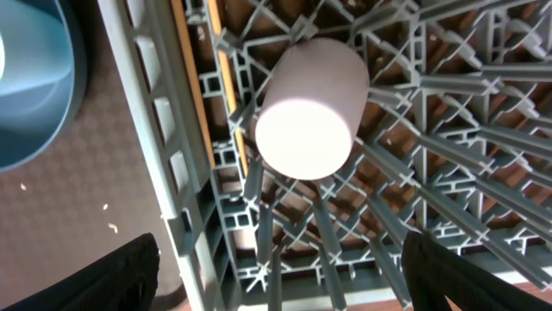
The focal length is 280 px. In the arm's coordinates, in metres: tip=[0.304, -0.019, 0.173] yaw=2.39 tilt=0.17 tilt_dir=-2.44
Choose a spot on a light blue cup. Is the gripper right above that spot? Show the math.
Light blue cup: at (35, 51)
Going straight down, the gripper lands at: (270, 143)
Error right in the picture: about -0.166 m
Error up in the picture: about 0.077 m
Picture right, in the arm's axes = (cos(yaw), sin(yaw)) = (cos(2.39), sin(2.39)) = (-0.731, 0.683)
Picture up, in the arm's axes = (-sin(yaw), cos(yaw)) = (-0.683, -0.731)
Move = error right * picture right + error up * picture up = -0.166 * (-0.731, 0.683) + 0.077 * (-0.683, -0.731) = (0.069, -0.170) m
New position = tip + move = (0.304, -0.019) + (0.069, -0.170) = (0.373, -0.189) m
Length of the move = sqrt(0.069^2 + (-0.170)^2) = 0.183 m
Lined up (within 0.02 m)? 0.183 >= 0.02, so no
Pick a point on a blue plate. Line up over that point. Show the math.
Blue plate: at (39, 109)
Going straight down, the gripper lands at: (270, 143)
Error right in the picture: about -0.215 m
Error up in the picture: about 0.031 m
Picture right, in the arm's axes = (cos(yaw), sin(yaw)) = (cos(2.39), sin(2.39)) = (-0.731, 0.683)
Picture up, in the arm's axes = (-sin(yaw), cos(yaw)) = (-0.683, -0.731)
Move = error right * picture right + error up * picture up = -0.215 * (-0.731, 0.683) + 0.031 * (-0.683, -0.731) = (0.136, -0.170) m
New position = tip + move = (0.304, -0.019) + (0.136, -0.170) = (0.440, -0.189) m
Length of the move = sqrt(0.136^2 + (-0.170)^2) = 0.218 m
Lined up already (within 0.02 m)? 0.218 >= 0.02, so no
